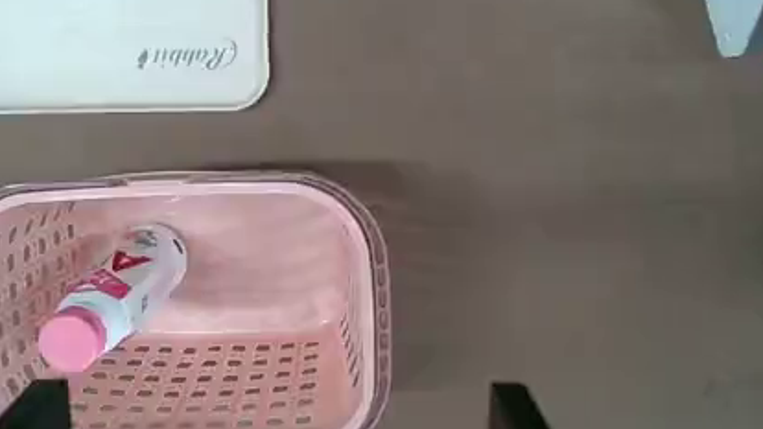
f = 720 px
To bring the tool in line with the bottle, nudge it left.
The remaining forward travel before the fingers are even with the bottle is 0.316 m.
